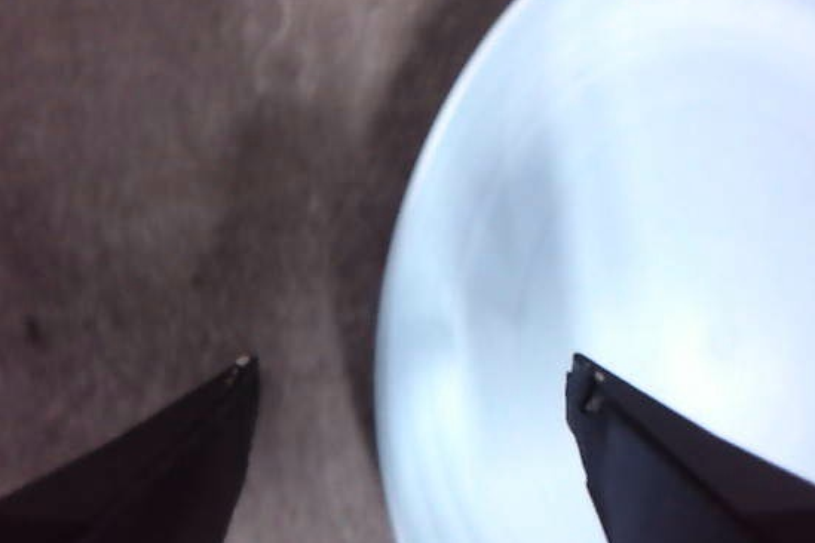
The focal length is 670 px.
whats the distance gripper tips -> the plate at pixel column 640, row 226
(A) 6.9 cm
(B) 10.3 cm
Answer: (A)
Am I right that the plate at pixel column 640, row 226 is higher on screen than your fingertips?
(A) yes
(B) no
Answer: (A)
